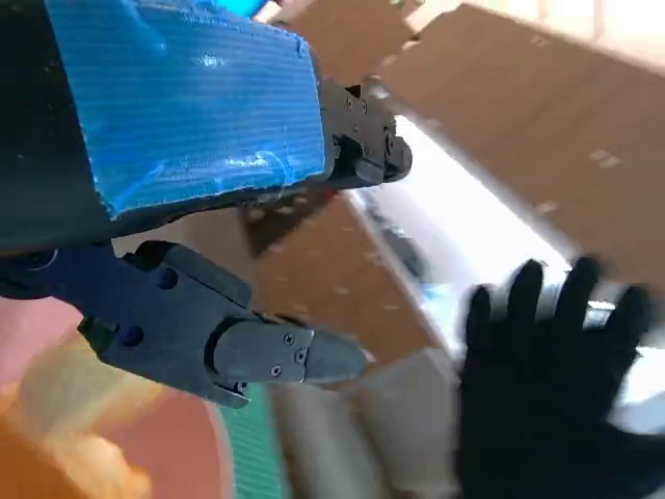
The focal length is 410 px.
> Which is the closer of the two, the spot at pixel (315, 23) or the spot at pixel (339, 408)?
The spot at pixel (339, 408).
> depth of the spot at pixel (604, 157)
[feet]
Its depth is about 6.6 feet.
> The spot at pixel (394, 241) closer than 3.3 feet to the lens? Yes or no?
no
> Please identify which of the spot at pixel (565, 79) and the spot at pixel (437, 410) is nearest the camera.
The spot at pixel (437, 410) is in front.
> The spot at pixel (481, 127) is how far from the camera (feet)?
I'd estimate 8.5 feet.
